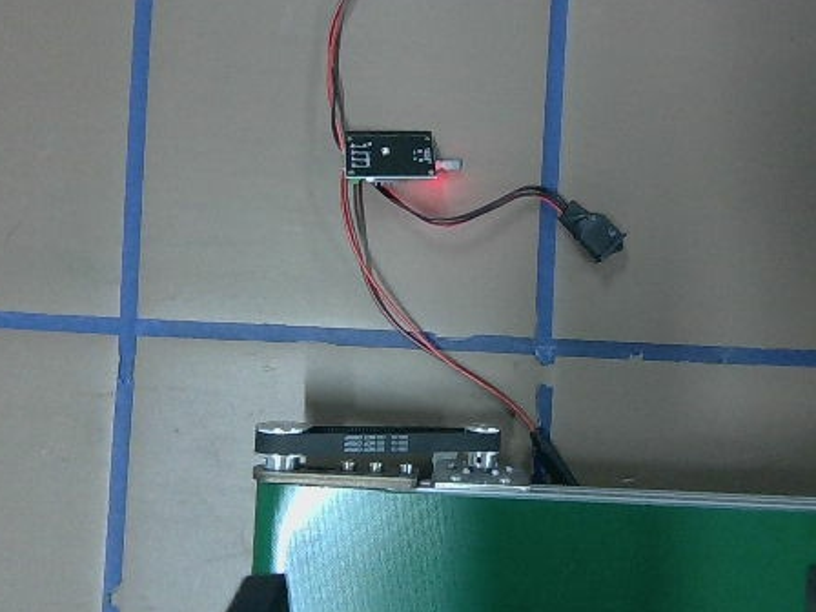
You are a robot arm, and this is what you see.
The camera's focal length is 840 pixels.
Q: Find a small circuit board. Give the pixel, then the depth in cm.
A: (x=392, y=159), 47.2 cm
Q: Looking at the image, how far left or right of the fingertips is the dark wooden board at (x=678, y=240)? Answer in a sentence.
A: This photo doesn't show any dark wooden board.
